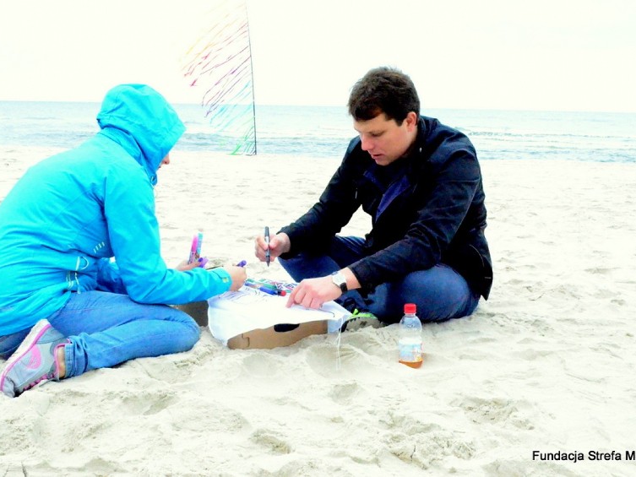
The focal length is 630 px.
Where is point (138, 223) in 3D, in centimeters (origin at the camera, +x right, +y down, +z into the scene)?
(-72, -6, 255)

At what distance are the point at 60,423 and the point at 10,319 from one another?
0.59m

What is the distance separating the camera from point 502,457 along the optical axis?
1.99m

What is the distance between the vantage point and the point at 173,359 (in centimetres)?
265

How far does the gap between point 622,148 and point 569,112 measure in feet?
183

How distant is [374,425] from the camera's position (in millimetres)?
2180

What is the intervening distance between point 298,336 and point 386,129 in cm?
105

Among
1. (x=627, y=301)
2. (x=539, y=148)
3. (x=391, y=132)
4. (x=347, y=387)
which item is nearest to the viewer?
(x=347, y=387)

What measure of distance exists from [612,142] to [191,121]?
66.7ft

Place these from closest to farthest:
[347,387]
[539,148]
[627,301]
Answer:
[347,387], [627,301], [539,148]

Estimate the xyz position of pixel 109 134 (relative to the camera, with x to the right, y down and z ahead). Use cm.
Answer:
(-88, -44, 267)

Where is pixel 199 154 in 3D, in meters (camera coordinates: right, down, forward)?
(-2.40, -1.70, 12.82)

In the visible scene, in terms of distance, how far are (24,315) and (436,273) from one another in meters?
1.83

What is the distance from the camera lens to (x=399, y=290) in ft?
10.1

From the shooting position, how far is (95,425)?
2.09 m

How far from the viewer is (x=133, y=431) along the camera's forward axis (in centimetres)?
207

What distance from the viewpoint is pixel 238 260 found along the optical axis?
4394mm

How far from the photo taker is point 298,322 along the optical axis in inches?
107

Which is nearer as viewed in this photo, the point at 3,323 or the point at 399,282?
the point at 3,323

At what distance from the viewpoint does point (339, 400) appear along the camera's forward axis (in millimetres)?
2421

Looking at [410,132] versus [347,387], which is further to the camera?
[410,132]

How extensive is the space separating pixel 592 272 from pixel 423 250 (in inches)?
81.0

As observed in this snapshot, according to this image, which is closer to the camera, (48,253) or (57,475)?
(57,475)
